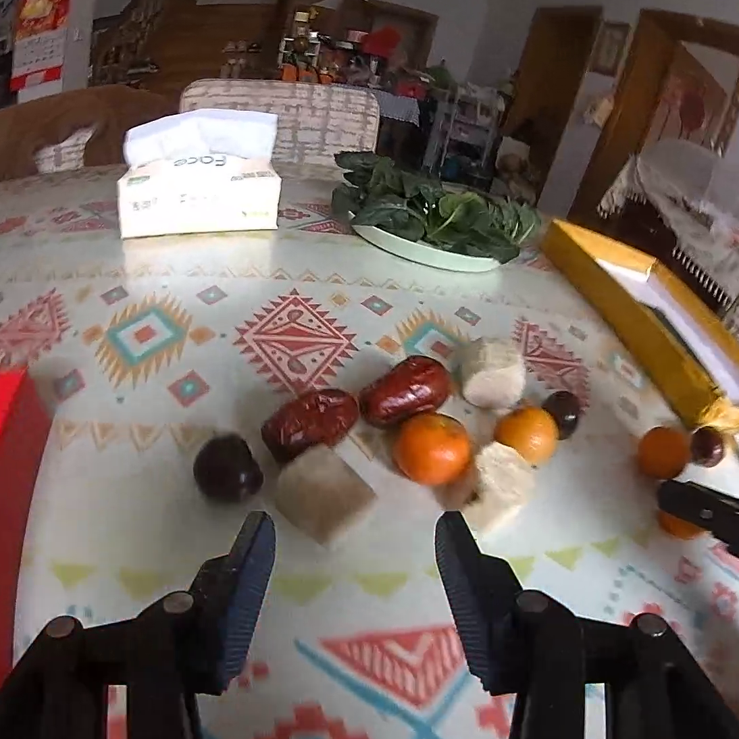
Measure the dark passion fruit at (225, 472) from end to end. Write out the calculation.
True size ~ 2.8 cm
Edge pixels: (208, 439), (242, 503)
Size in pixels = sqrt((242 - 208)**2 + (503 - 439)**2) = 72 px
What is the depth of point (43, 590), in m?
0.115
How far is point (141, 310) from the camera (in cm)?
23.4
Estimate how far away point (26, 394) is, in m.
0.138
